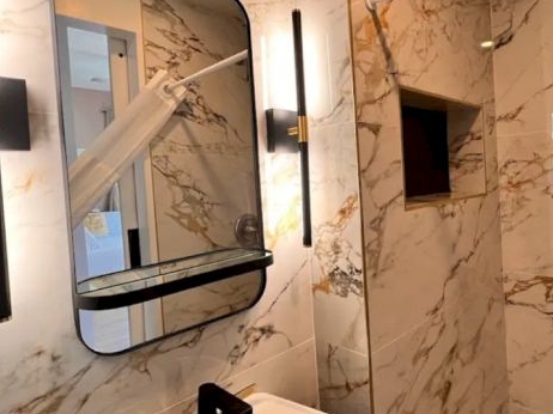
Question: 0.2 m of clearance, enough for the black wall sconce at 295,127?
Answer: Yes

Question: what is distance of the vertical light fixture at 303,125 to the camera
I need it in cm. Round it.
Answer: 115 cm

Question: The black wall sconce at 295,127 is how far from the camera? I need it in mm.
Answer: 1199 mm

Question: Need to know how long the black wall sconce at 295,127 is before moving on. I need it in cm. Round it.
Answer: 60 cm

